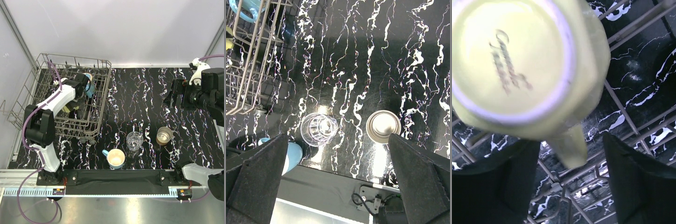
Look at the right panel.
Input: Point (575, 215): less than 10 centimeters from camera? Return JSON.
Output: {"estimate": false}
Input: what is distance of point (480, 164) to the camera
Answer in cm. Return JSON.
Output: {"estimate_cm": 8.5}
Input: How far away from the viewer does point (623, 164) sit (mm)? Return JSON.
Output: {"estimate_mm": 96}
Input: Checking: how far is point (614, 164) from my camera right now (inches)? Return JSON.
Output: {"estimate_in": 4.5}
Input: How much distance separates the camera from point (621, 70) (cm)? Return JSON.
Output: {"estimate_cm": 20.9}
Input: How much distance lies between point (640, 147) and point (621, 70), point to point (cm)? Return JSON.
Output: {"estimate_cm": 10.2}
